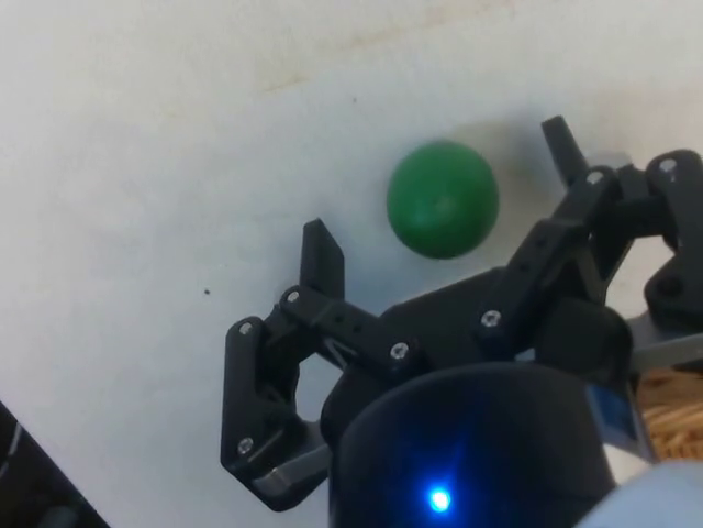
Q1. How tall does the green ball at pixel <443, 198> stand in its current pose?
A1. Approx. 3.9 cm.

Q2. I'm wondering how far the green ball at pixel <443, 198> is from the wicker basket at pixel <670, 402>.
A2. Approx. 15.1 cm.

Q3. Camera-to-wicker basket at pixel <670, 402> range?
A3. Approx. 29.6 cm.

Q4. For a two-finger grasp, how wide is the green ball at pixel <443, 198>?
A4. Approx. 4.0 cm.

